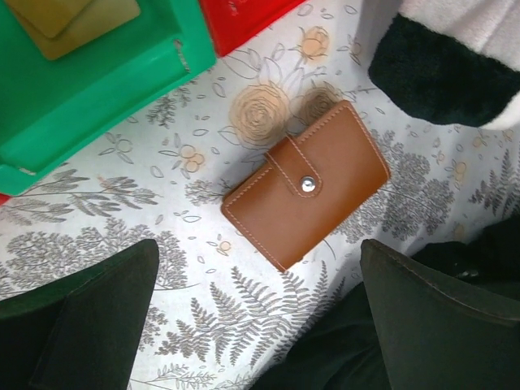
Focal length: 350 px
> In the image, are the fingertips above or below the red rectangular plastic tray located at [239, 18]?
below
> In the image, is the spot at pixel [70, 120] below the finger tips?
no
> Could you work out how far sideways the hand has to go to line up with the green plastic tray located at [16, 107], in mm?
left 118 millimetres
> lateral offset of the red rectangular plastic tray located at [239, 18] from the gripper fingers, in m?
left 0.010 metres
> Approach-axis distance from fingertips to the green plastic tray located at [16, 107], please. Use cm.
5.9 centimetres
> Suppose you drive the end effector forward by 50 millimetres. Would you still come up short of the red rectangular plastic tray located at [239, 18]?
yes
